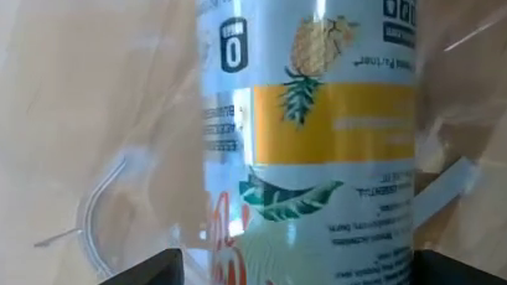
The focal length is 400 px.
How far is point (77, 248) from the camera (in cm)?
15.7
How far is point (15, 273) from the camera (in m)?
0.16
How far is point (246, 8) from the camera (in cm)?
8.1
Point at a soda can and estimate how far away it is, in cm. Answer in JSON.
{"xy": [315, 159], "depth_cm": 8.1}
